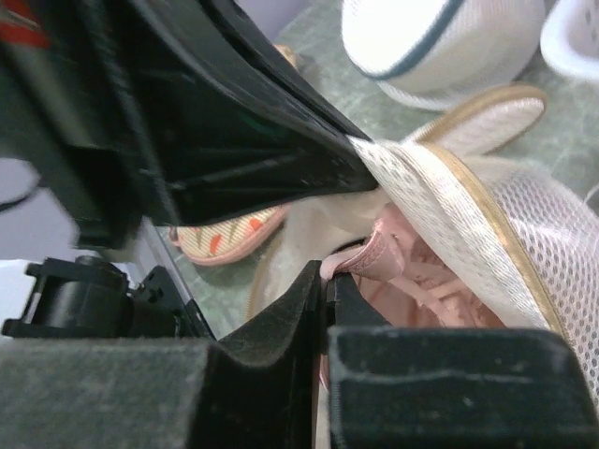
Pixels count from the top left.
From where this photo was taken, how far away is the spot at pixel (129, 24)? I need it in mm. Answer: About 94 mm
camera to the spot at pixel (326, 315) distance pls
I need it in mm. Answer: About 93 mm
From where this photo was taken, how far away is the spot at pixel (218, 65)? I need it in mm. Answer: About 106 mm
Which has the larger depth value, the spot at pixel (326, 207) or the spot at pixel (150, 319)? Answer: The spot at pixel (150, 319)
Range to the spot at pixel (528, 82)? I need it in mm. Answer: About 331 mm
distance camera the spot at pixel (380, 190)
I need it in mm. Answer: About 159 mm
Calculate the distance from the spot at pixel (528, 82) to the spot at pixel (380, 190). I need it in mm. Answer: About 264 mm
